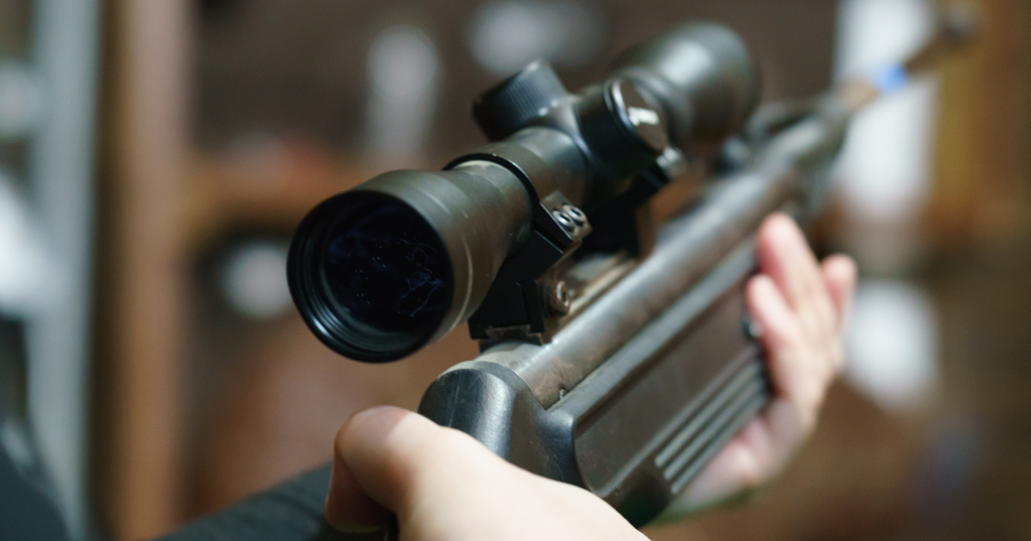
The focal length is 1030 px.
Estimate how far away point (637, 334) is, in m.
0.318
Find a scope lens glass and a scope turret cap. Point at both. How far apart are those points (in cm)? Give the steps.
Scope lens glass: pixel (386, 274), depth ≈ 24.4 cm
Scope turret cap: pixel (622, 125), depth ≈ 29.7 cm
Offset across the image ≈ 7.5 cm
Depth offset = 29.7 - 24.4 = 5.3 cm
Straight-line distance = √(offset across the image² + depth offset²) = √(7.5² + 5.3²) = 9.2 cm
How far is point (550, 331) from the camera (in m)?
0.286
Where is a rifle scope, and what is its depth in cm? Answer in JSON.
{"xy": [510, 192], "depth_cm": 26.4}
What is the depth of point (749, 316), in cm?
40.0
